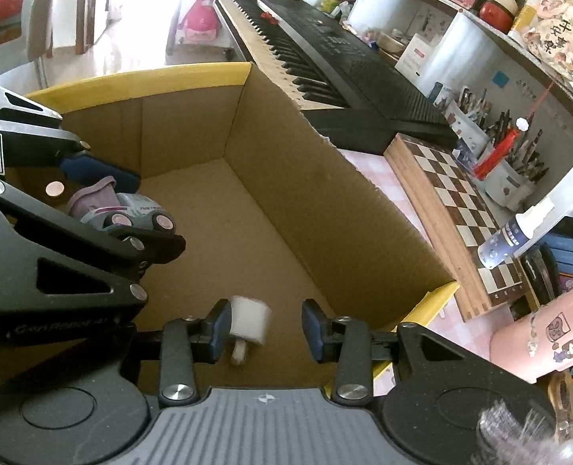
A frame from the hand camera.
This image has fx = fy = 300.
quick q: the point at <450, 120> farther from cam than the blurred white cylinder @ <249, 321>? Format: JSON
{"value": true}
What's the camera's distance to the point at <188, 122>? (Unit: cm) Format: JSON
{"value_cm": 23.6}
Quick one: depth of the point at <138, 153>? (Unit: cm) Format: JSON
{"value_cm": 23.0}
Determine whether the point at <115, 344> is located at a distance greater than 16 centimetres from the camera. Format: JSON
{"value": false}
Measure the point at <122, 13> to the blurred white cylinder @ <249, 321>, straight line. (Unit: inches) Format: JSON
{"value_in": 137.9}
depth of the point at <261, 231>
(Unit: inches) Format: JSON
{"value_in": 10.7}
